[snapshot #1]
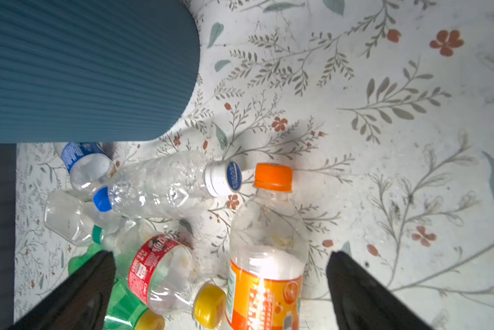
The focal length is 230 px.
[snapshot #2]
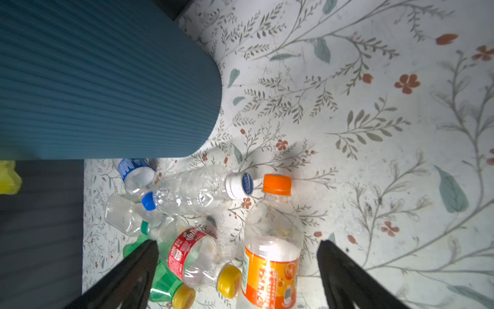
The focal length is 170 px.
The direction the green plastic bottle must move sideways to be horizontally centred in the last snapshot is right.
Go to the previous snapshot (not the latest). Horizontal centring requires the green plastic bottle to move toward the right.
